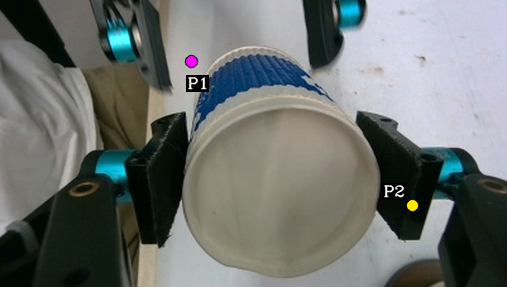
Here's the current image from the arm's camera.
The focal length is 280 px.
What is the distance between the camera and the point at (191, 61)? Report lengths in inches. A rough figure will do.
approx. 10 in
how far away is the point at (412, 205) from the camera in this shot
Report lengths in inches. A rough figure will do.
approx. 3 in
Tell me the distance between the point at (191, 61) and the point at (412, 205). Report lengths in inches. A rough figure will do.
approx. 9 in
